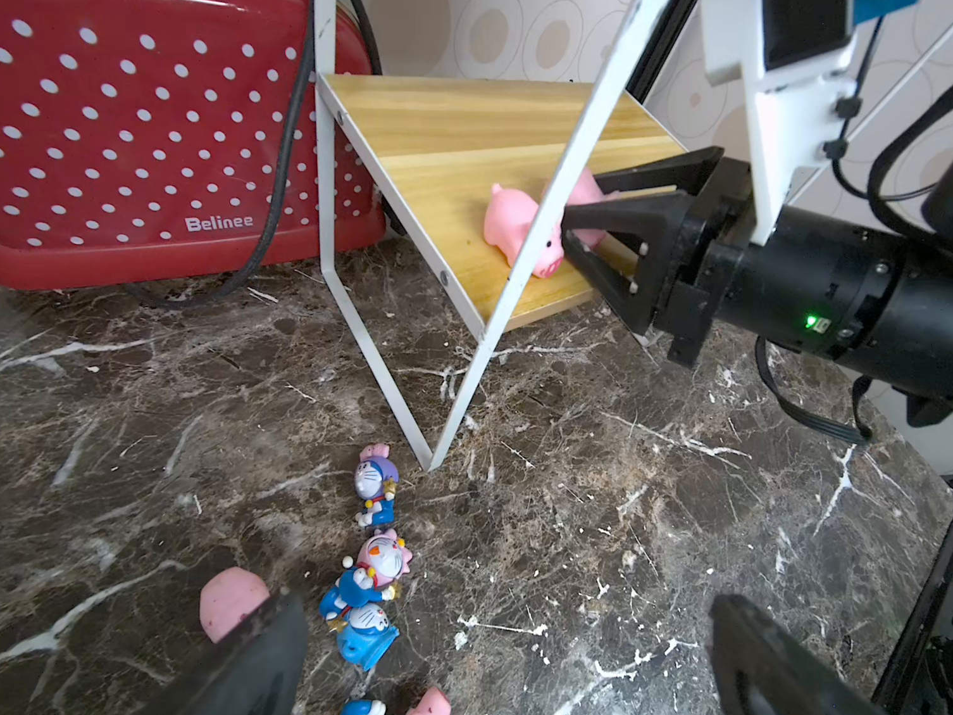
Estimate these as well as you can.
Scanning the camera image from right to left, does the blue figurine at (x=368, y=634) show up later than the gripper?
yes
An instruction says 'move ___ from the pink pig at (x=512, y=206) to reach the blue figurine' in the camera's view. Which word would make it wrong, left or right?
right
